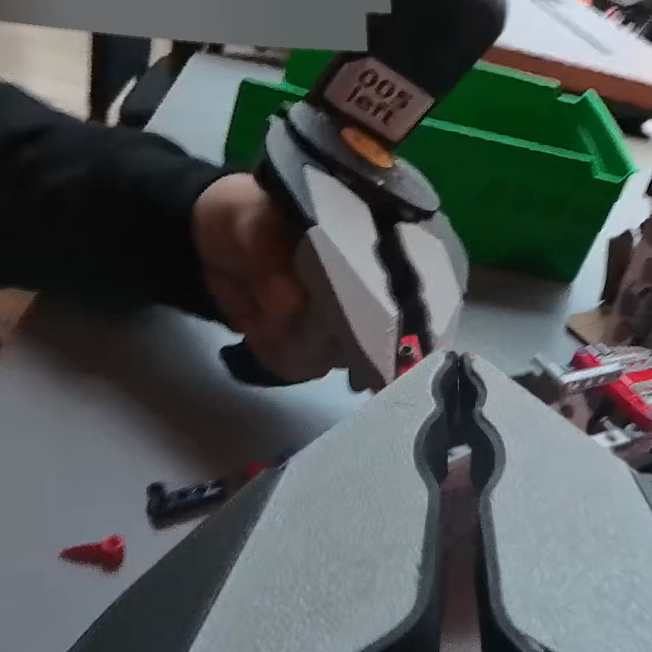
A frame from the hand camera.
Input: Report the depth value at the point at (431, 550). I need it in inches. Just the number.
Output: 3.0
Input: Say how far the point at (583, 591) is from the point at (7, 641). I need it in inches. Just the number.
Output: 8.9
Input: how much further back is the point at (387, 266) compared to the point at (536, 616)
I need it in inches. Just the number.
Output: 7.1
Input: between the point at (237, 180) and the point at (567, 47) which is further from camera
Output: point at (567, 47)
Input: From this vantage point, how far off is the point at (583, 591), in inches? Just the number.
Output: 2.6
Input: the depth at the point at (7, 641), in inches? Just the number.
Output: 9.0
Input: So how far is the point at (567, 47) from the point at (237, 180), in inches? Just the number.
Output: 32.5
Input: Checking: how far is the point at (431, 550) from the point at (536, 616), in inches? Just the number.
Output: 0.7
